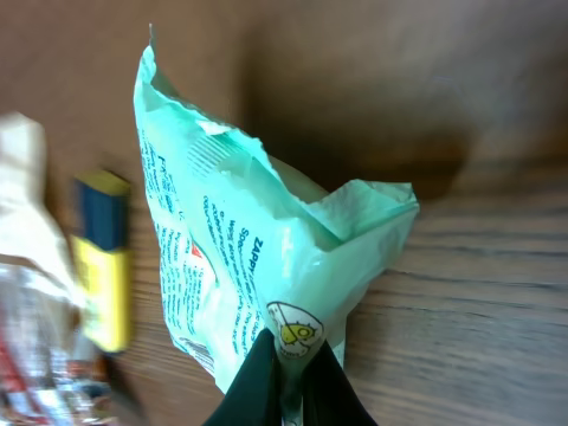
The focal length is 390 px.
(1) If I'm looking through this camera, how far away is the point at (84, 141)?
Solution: 191 millimetres.
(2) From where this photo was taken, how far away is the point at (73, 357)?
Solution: 245 millimetres.
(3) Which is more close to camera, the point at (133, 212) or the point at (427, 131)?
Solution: The point at (427, 131).
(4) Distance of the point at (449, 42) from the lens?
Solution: 95 millimetres.
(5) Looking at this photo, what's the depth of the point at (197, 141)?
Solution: 95 millimetres.
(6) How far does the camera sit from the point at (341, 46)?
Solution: 110 millimetres.
